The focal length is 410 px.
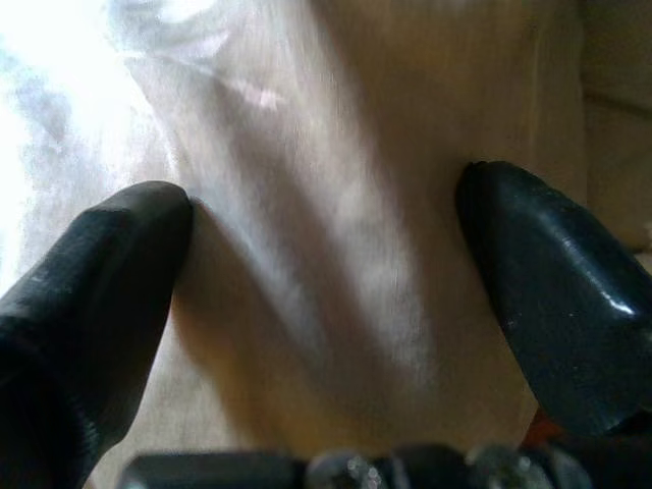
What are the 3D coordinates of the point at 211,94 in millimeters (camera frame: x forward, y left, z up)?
(94, 26, 33)

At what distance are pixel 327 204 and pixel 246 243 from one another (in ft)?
0.064

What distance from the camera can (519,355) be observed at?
0.078 meters

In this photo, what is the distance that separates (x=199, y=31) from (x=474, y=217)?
0.076m

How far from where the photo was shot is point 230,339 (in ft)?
0.297

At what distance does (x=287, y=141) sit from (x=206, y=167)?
1.9 centimetres

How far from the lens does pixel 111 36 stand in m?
0.101

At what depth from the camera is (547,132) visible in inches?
4.47

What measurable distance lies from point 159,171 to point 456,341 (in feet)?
0.250

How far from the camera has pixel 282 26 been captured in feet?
0.283

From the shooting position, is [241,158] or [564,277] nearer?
[564,277]

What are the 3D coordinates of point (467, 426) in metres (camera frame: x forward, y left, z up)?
(0.088, -0.030, -0.040)

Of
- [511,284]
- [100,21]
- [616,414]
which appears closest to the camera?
[616,414]

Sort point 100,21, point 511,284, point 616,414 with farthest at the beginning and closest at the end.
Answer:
point 100,21, point 511,284, point 616,414

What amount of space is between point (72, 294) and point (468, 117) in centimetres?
8.7

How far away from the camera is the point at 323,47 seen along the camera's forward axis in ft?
0.275

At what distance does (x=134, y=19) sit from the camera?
100 millimetres

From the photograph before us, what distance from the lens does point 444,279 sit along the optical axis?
0.282ft

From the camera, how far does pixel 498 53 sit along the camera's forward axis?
3.91 inches

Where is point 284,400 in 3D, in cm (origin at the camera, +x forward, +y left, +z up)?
(8.9, 0.9, -3.5)

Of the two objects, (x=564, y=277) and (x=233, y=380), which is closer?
(x=564, y=277)

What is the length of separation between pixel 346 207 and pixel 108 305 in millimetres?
46
